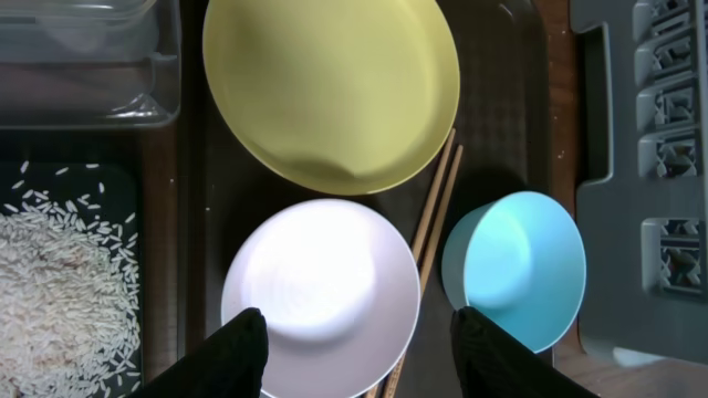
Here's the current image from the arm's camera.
- So how far away from us is point <61, 244> in this picture?
(A) 20 cm
(B) 43 cm
(C) 94 cm
- A
- I'd like to know the distance between point <266, 65> and point <149, 86>.
(A) 4 cm
(B) 7 cm
- B
- Give me the range from the camera to point <149, 86>.
(A) 42 cm
(B) 22 cm
- B
- Estimate how far point <409, 380> lies from point <562, 266> in the physical scene.
(A) 15 cm
(B) 22 cm
- A
- Which of point <562, 266> and point <459, 345> is at the greater distance from the camera?
(A) point <459, 345>
(B) point <562, 266>
- B
- What is the distance between point <61, 244> and point <459, 345>, measured point to point?
(A) 15 cm
(B) 22 cm
(C) 6 cm
(D) 10 cm
- B
- How much distance separates the camera from point <13, 138>?
(A) 91 cm
(B) 20 cm
(C) 42 cm
- B
- What's the camera depth reading for point <266, 65>?
(A) 42 cm
(B) 25 cm
- B
